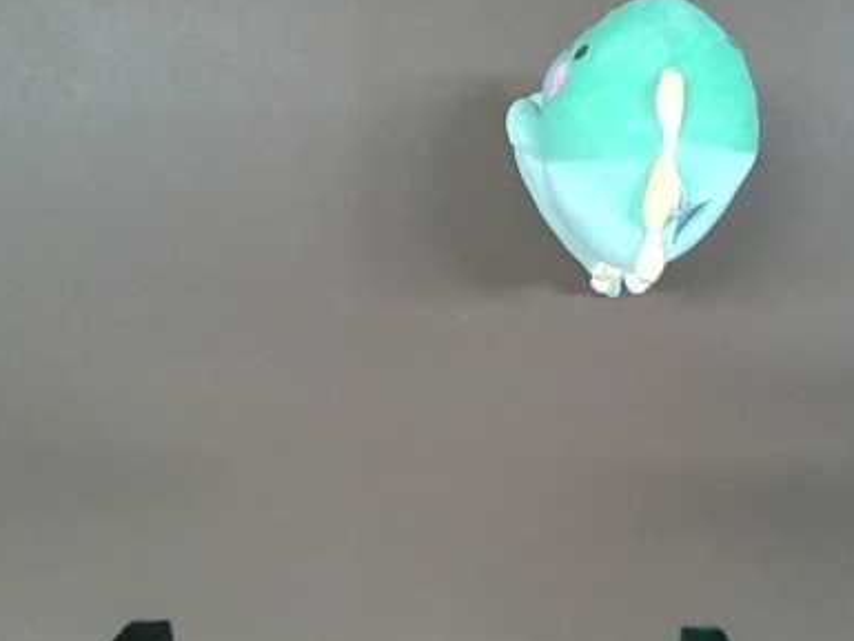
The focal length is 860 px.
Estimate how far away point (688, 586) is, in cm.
60.1
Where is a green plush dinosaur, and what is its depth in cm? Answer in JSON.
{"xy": [644, 136], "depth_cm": 38.3}
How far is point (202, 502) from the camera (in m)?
0.598
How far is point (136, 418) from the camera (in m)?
0.588
